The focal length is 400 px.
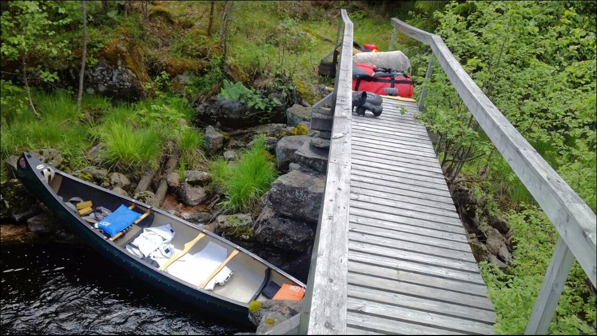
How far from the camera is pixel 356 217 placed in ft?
10.9

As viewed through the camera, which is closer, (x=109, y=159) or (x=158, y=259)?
(x=158, y=259)

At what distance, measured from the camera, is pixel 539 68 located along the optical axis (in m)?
4.24

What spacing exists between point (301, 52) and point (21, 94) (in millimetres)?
6865

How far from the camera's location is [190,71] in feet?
32.9

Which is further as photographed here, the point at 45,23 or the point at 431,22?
the point at 431,22

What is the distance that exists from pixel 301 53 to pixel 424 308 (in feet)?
32.2

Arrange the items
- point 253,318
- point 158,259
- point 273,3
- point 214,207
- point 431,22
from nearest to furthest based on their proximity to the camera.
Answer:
point 253,318, point 158,259, point 214,207, point 431,22, point 273,3

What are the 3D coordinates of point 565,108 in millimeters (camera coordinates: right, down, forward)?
(2405, -540, 3598)

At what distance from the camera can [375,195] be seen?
12.1 feet

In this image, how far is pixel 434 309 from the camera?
8.17 feet

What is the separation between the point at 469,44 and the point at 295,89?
16.8 ft

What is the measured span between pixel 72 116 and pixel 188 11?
5578 millimetres

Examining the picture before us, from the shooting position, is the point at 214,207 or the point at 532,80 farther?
the point at 214,207

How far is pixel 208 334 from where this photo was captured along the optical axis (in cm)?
560

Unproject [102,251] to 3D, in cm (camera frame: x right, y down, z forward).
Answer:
(-299, 127, 611)

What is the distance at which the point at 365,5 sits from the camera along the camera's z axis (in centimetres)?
1510

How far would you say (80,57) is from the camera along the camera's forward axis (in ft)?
28.5

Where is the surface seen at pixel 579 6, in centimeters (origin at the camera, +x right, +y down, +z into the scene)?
(469, -269, 667)

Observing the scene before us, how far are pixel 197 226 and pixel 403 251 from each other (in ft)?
13.5

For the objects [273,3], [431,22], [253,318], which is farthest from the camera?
[273,3]

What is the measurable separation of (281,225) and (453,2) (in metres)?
3.89

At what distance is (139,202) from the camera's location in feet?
21.8
